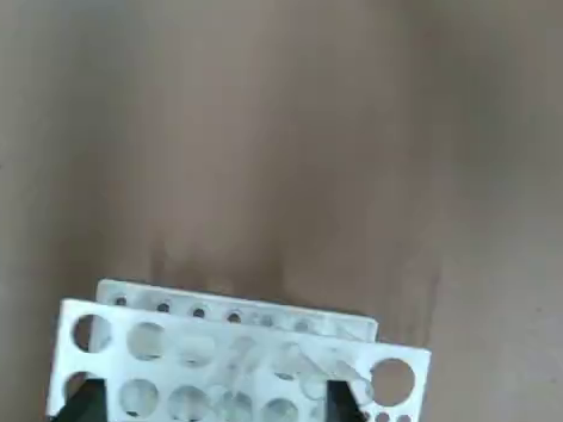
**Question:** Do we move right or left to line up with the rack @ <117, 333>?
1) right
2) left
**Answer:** 2

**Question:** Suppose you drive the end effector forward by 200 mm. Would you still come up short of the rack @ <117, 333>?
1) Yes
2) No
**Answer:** 2

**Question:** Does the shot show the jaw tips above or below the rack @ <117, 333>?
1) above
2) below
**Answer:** 2

